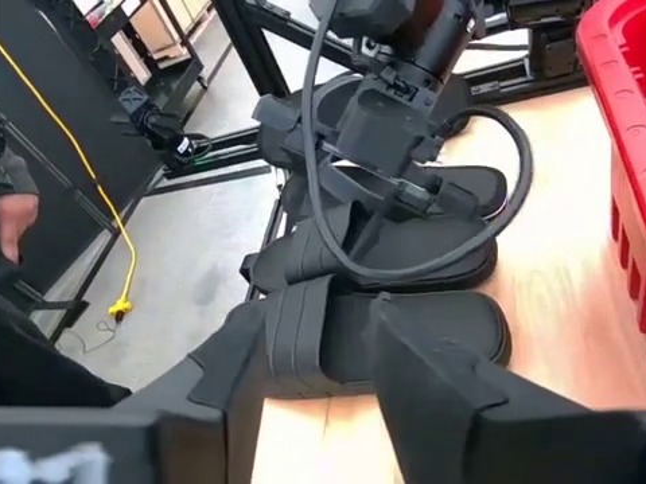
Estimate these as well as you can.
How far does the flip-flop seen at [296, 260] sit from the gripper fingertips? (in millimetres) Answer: ~359 millimetres
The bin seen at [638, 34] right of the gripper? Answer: Yes
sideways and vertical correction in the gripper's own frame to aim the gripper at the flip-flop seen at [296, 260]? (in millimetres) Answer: 14 millimetres right, 125 millimetres down
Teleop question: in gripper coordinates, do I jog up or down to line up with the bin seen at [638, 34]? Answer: Up
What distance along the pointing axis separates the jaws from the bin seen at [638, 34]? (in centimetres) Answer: ~23.1 centimetres
